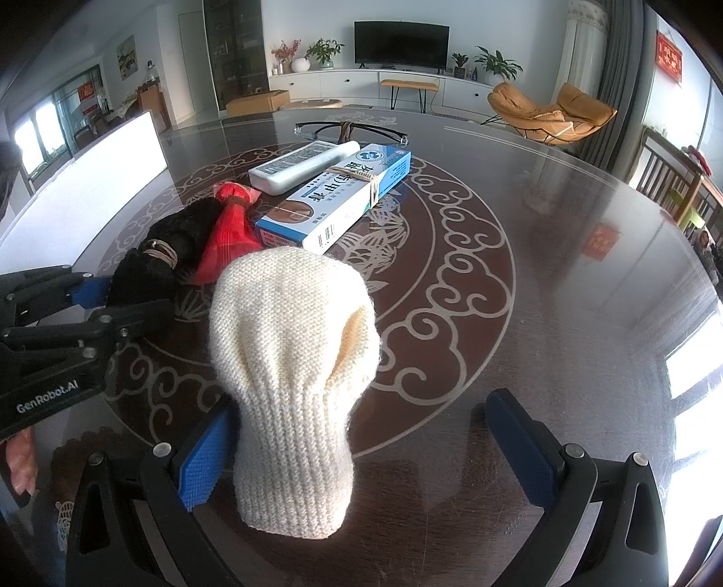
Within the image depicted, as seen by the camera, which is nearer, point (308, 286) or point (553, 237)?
point (308, 286)

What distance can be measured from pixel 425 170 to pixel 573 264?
16.4 cm

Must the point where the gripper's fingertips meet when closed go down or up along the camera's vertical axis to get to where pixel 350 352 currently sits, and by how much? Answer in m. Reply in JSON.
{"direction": "up", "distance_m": 0.022}

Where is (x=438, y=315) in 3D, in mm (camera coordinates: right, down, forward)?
(39, 3, 146)

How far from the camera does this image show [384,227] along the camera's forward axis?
189 mm

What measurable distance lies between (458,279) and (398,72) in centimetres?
272.8

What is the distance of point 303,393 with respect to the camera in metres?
0.084

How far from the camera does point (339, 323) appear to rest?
96mm

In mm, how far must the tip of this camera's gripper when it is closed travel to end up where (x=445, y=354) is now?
41

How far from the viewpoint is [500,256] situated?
0.571 feet

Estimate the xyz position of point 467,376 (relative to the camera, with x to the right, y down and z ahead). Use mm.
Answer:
(49, 32, 125)

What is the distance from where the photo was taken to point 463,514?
88 mm

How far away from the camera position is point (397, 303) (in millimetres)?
151

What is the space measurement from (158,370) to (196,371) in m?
0.029

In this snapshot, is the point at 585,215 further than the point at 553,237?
Yes

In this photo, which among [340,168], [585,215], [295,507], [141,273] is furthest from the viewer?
[585,215]

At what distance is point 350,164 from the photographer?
19.8cm

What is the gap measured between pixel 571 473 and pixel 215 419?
0.374 feet

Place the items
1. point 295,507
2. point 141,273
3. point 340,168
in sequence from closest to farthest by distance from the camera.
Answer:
1. point 295,507
2. point 141,273
3. point 340,168

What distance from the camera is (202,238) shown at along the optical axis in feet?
0.513

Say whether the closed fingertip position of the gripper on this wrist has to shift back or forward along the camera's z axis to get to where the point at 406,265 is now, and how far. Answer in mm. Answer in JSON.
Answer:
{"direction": "forward", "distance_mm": 38}

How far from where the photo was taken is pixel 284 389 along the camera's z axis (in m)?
0.084

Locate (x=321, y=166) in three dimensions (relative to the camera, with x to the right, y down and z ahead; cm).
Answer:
(-4.0, -12.9, 22.5)

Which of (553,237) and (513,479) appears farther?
(553,237)

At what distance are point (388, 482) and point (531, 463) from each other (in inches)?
2.25

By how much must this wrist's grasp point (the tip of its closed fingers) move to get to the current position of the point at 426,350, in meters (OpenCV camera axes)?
(0.028, -0.017, 0.005)

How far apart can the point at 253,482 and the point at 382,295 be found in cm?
11.2
